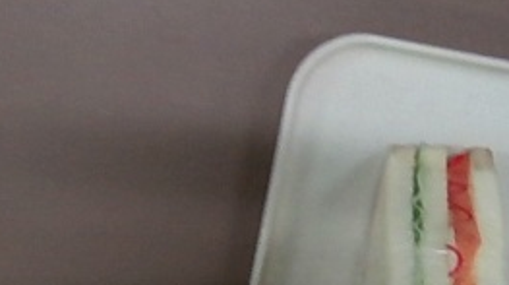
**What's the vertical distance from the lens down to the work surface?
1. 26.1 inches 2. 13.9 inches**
2

